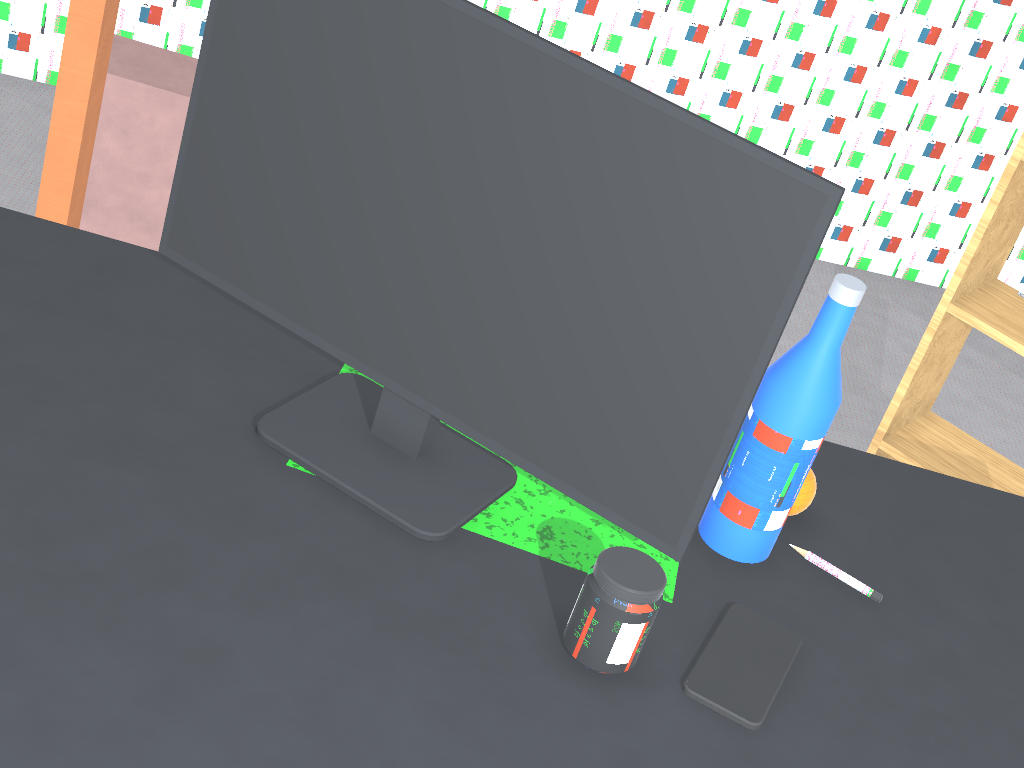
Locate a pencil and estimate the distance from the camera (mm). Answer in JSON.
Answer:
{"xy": [839, 574], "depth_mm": 1663}

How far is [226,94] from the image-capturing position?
1563mm

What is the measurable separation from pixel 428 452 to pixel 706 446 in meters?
0.314

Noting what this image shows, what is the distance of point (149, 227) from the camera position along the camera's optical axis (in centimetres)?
319.5

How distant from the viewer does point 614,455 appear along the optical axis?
148.0 centimetres

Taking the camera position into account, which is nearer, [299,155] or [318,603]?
[318,603]

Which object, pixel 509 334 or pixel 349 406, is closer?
pixel 509 334

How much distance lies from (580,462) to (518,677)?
20.8 cm

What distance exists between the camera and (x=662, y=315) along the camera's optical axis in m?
1.410

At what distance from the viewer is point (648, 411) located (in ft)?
4.749

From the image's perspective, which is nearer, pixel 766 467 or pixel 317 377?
pixel 766 467

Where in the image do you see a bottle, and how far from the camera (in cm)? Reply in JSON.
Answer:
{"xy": [781, 435], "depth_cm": 156.7}

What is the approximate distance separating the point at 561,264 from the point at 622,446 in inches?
6.66

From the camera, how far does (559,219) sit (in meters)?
1.429

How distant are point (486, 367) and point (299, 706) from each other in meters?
0.370

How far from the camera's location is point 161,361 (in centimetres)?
164.1

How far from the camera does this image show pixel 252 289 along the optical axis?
5.334ft

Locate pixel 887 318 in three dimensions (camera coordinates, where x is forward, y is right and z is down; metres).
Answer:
(4.547, 1.016, -0.177)

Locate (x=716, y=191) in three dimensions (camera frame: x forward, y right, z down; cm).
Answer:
(134.8, 16.4, -15.4)
